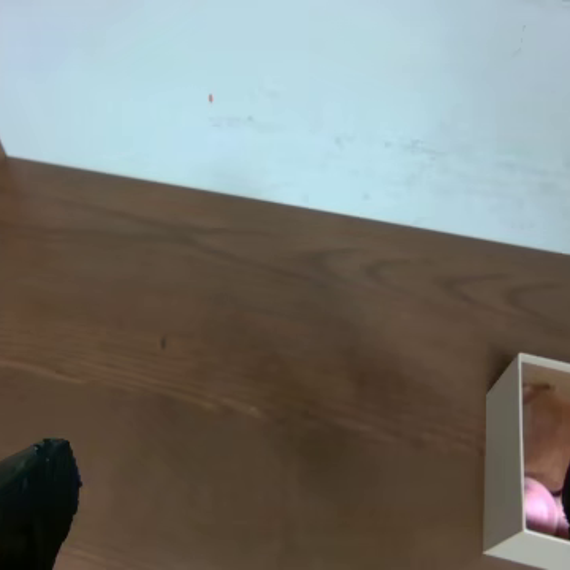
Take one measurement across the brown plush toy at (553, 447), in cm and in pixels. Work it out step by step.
True span: about 10.6 cm
Endpoints: (553, 387), (553, 491)
Apparent span = 491 - 387 = 104 px
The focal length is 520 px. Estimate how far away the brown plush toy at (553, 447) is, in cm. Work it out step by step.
Depth = focal length * true span / apparent span = 520 * 10.6 / 104 = 53.0 cm
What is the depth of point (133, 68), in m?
0.654
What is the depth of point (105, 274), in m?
0.700
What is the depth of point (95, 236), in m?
0.738
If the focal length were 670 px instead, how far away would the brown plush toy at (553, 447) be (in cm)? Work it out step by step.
Depth = focal length * true span / apparent span = 670 * 10.6 / 104 = 68.3 cm
